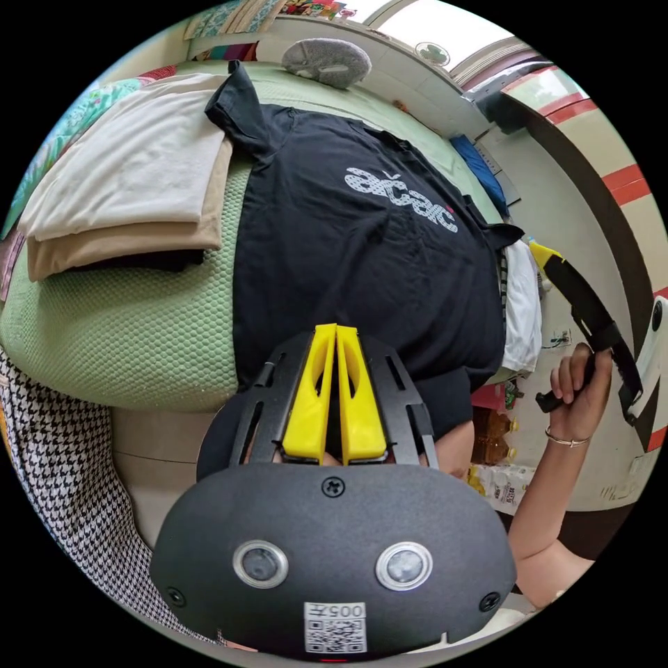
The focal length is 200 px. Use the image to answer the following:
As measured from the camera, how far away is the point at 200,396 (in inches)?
7.99

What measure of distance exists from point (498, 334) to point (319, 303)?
1.674 ft

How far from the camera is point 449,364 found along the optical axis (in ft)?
1.121

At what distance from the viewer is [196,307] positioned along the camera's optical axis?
7.69 inches

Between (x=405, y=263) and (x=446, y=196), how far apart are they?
0.383 m

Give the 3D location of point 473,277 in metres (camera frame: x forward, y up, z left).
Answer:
(0.418, 0.153, -0.350)

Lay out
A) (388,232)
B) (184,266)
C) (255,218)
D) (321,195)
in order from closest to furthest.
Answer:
(184,266), (255,218), (321,195), (388,232)

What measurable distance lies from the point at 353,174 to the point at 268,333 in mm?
364

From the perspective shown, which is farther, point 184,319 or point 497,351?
point 497,351

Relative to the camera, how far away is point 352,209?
298 millimetres

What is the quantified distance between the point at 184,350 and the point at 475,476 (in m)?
1.815

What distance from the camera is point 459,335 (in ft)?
1.155

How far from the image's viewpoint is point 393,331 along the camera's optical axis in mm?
289

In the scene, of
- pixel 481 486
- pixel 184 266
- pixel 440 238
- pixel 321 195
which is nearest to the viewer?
pixel 184 266

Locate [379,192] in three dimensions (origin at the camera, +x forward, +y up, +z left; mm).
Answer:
(329, 295, -85)

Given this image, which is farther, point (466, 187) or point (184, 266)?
point (466, 187)

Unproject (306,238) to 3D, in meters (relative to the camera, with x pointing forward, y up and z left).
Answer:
(0.257, 0.142, 0.045)

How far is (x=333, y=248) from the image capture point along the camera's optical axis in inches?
10.72

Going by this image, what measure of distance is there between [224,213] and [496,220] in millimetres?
1330

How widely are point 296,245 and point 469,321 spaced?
1.249ft

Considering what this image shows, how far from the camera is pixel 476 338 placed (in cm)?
38.0

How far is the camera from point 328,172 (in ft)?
0.943

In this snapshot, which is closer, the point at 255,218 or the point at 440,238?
the point at 255,218
